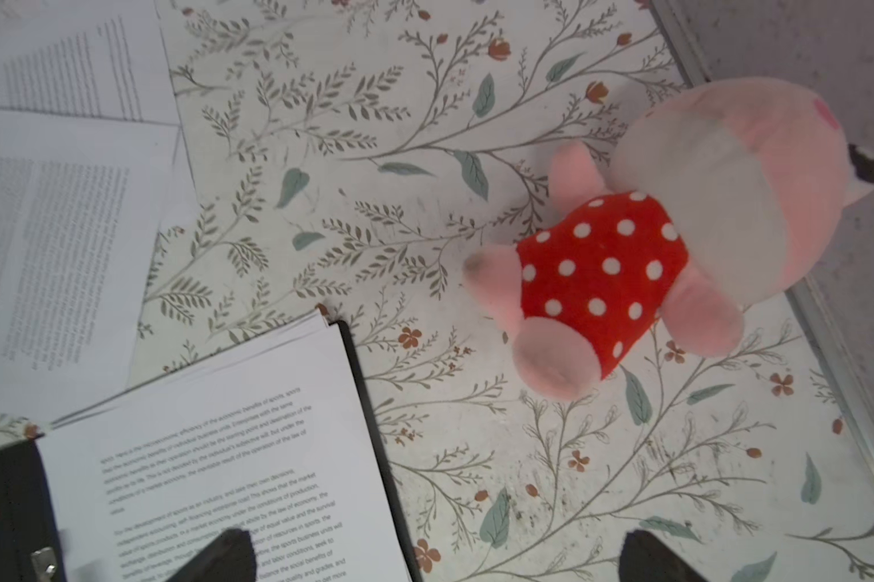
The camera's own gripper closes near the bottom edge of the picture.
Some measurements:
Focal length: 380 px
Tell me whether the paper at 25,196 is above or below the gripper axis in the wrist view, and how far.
1.7 inches up
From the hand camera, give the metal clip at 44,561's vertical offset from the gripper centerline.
5.5 inches down
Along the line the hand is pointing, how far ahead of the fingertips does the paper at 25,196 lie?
~9.7 inches
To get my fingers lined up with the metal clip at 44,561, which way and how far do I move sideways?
9.7 inches to the left
